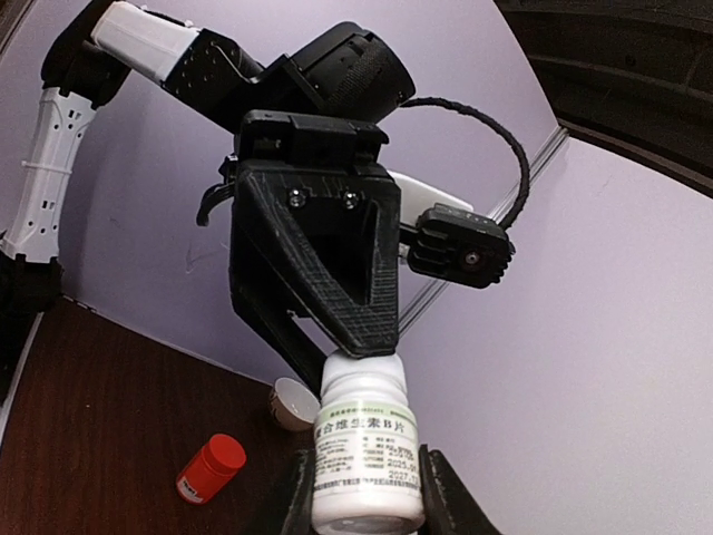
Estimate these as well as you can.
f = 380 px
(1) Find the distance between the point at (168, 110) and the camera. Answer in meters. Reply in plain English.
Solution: The point at (168, 110) has a depth from the camera of 0.508 m.
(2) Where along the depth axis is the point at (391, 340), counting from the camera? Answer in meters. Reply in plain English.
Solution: Along the camera's viewing axis, the point at (391, 340) is 0.113 m out.
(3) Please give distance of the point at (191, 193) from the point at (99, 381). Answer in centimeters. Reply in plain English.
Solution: The point at (99, 381) lies at a distance from the point at (191, 193) of about 33.9 cm.
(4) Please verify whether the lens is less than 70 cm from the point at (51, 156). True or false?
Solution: True.
